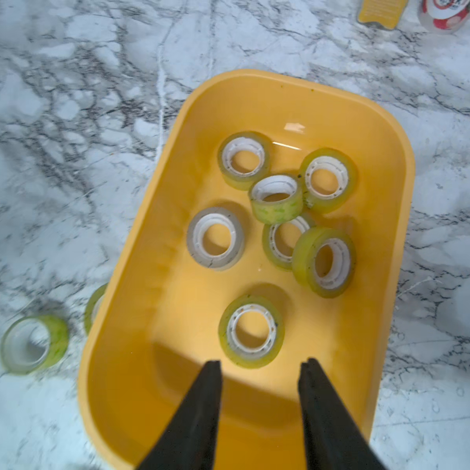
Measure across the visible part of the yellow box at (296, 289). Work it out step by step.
Real size ≈ 16.7 cm
Endpoints: (120, 258), (393, 307)
Apparent size = sqrt((393 - 120)^2 + (307 - 258)^2) = 277 px
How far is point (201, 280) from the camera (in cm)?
22.2
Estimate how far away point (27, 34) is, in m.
0.30
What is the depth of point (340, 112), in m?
0.20
